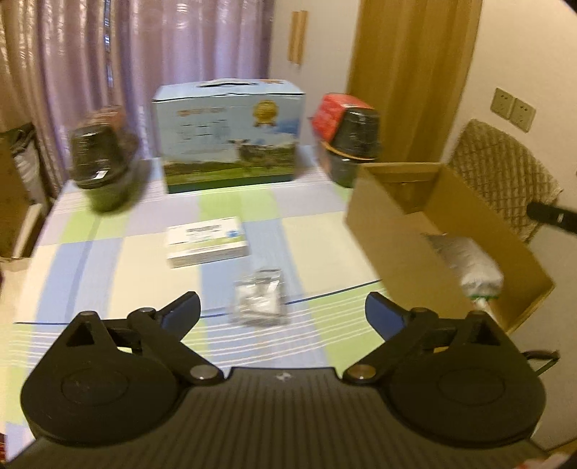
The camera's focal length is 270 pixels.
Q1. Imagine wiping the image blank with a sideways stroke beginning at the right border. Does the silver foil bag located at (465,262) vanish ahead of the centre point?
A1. yes

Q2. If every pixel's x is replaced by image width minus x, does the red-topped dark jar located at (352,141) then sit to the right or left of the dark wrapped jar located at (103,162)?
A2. left

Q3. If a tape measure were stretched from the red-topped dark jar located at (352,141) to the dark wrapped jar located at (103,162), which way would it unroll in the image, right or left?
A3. left

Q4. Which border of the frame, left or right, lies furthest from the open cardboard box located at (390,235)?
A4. left

